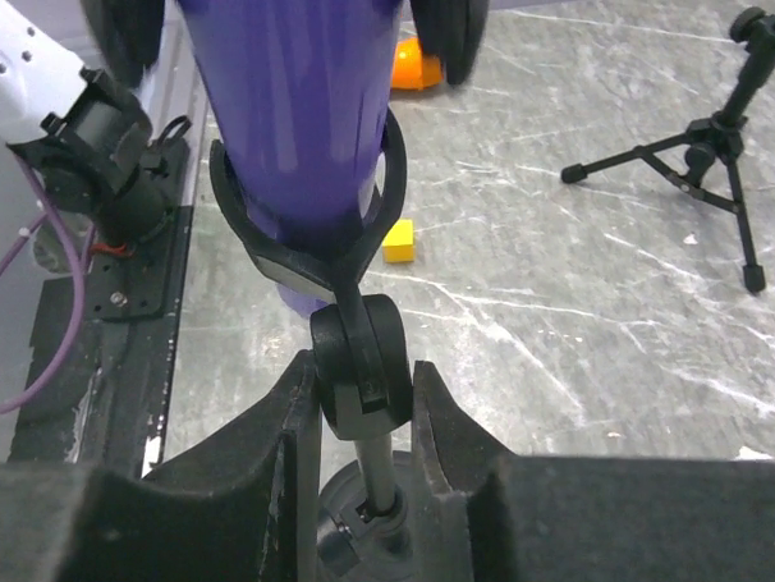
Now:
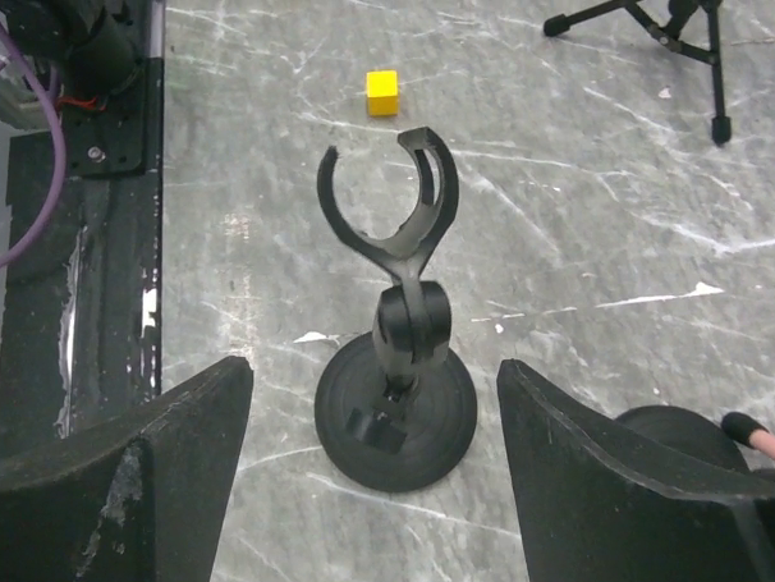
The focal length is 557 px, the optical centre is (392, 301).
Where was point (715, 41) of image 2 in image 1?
[737, 190]
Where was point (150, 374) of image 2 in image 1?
hidden
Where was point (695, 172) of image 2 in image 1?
[728, 322]
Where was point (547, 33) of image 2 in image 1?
[565, 181]
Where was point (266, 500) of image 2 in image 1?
out of view
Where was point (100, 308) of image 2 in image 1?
[102, 456]
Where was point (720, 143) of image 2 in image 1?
[755, 292]
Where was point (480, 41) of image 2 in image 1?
[498, 189]
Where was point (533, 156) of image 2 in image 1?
[553, 304]
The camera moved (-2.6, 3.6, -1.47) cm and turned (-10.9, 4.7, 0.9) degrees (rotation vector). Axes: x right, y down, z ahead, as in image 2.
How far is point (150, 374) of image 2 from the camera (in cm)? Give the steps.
Same point in image 1: hidden, so can't triangulate
Depth by eye ≈ 41.1 cm
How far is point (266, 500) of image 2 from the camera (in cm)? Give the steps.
Same point in image 1: out of view, so can't triangulate
Depth by eye ≈ 38.6 cm
